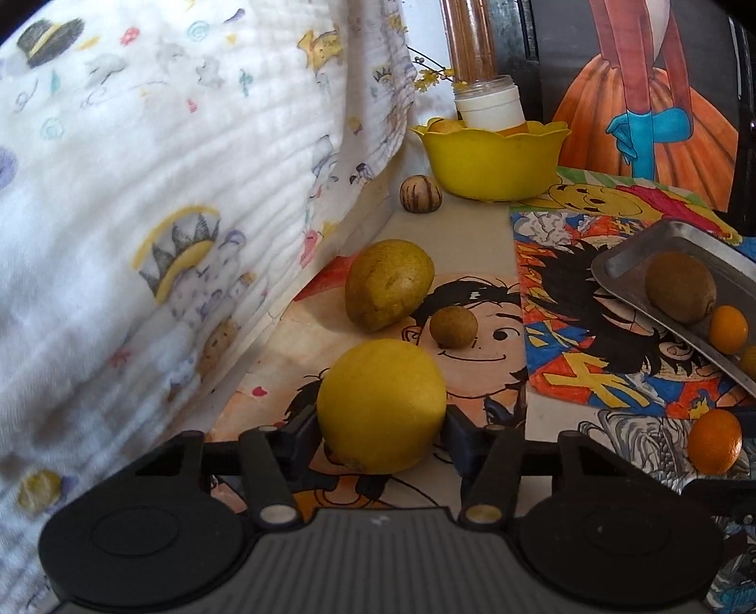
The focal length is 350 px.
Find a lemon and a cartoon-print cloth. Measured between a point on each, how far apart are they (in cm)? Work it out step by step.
Lemon: at (382, 397), depth ≈ 12.2 cm
Cartoon-print cloth: at (184, 150), depth ≈ 7.8 cm
Offset across the image ≈ 9.3 cm
Depth offset = 12.2 - 7.8 = 4.4 cm
Distance = √(offset across the image² + depth offset²) = √(9.3² + 4.4²) = 10.3 cm
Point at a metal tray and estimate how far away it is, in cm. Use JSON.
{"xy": [620, 269], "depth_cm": 24.6}
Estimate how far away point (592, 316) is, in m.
0.21
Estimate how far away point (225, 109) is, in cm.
8.9
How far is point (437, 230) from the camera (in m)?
0.36
